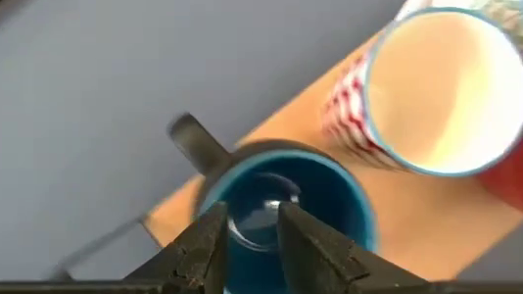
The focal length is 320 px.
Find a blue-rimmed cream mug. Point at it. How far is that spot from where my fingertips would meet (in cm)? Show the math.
Where the fingertips would meet: pixel (253, 215), depth ≈ 11.0 cm
Blue-rimmed cream mug: pixel (427, 111), depth ≈ 17.4 cm
Forward = object depth − fingertip depth = 17.4 − 11.0 = 6.4 cm
Right of the fingertips ≈ 10.2 cm
Down from the fingertips ≈ -4.6 cm
Distance = √(forward² + right² + down²) = √(6.4² + 10.2² + (-4.6)²) = 12.9 cm
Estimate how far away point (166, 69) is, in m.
0.32
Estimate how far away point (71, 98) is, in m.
0.31
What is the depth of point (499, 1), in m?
0.18
